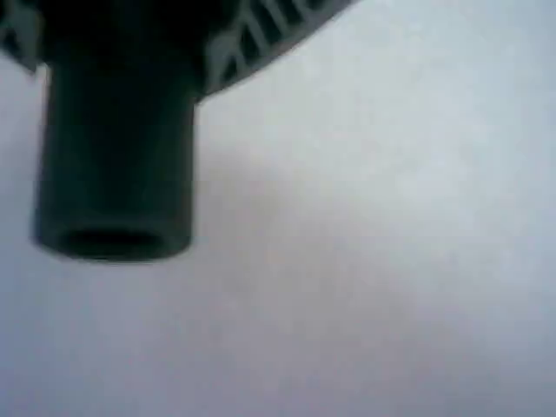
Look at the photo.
the surface at column 554, row 102 to the surface at column 23, row 77 straight line	19.0 centimeters
depth of the surface at column 554, row 102	13.7 centimeters
depth reading for the surface at column 257, row 87	14.1 centimeters
the surface at column 23, row 77 distance from viewpoint	14.6 centimeters
